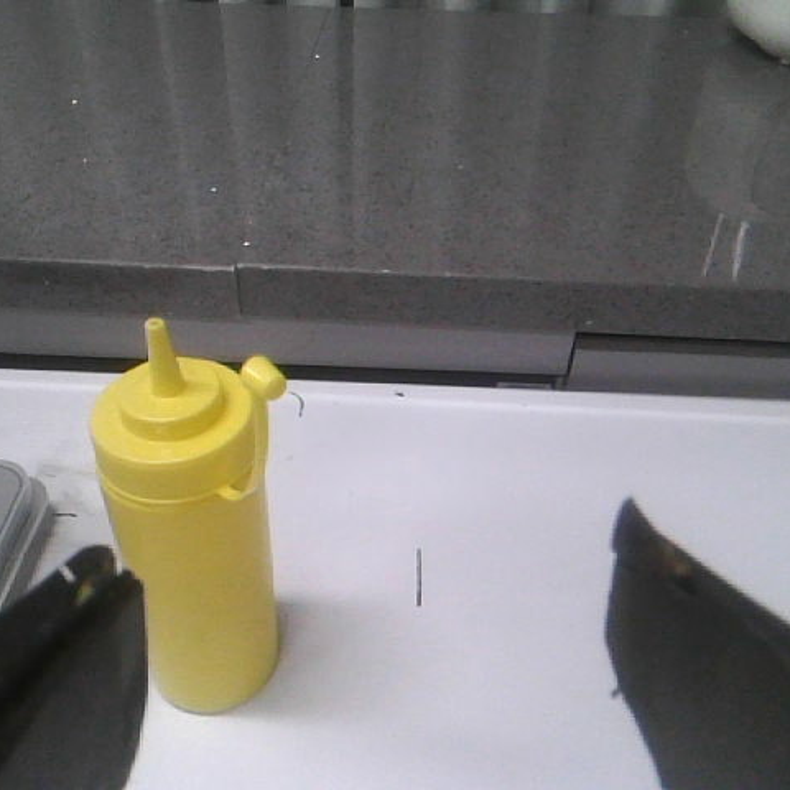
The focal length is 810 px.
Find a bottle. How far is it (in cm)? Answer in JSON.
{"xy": [181, 423], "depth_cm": 28.1}
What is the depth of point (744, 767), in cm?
7.8
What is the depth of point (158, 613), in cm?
33.0
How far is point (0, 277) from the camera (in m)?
0.52
